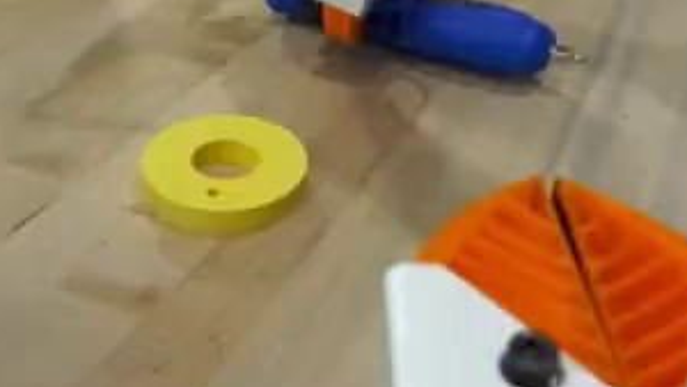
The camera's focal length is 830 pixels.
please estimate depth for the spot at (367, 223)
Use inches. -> 17.2
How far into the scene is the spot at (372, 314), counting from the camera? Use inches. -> 15.2
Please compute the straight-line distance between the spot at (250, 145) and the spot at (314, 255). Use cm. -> 8.2
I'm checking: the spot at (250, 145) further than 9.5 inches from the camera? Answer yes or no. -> Yes
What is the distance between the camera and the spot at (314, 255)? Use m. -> 0.416
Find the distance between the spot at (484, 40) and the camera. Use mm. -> 544
